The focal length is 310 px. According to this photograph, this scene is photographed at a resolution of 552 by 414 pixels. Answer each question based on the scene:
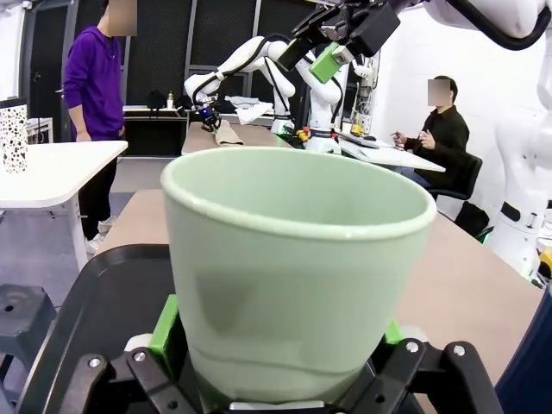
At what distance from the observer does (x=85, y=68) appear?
4.359ft

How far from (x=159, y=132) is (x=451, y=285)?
13.439ft

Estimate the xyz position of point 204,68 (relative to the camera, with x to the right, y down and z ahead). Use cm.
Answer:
(-94.8, -193.3, 382.0)

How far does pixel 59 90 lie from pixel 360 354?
4824 mm

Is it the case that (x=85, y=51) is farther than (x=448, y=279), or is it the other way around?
(x=85, y=51)

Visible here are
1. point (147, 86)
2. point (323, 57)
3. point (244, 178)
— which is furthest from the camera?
point (147, 86)

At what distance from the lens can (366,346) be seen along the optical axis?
8.6 cm

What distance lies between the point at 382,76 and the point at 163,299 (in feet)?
15.523

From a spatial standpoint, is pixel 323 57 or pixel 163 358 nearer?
pixel 163 358

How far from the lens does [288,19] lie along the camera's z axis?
3.753m

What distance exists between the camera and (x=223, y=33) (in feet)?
12.100

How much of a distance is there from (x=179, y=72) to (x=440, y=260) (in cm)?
419.0

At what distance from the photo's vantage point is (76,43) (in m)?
1.264

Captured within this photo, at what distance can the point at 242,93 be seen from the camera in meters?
4.230

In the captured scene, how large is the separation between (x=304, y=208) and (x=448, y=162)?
94.67 inches

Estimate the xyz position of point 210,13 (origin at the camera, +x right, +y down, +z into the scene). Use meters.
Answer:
(-0.866, -2.673, 3.539)

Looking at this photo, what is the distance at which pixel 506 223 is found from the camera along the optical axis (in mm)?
541

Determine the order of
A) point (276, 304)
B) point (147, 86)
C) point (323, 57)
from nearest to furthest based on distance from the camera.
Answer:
point (276, 304)
point (323, 57)
point (147, 86)

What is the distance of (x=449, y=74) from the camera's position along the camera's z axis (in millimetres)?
2887

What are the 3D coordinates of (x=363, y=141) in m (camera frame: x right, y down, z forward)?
(0.643, -0.522, 2.178)

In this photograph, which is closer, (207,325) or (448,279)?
(207,325)

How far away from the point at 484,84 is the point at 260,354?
3437 millimetres

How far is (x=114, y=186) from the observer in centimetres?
292.4
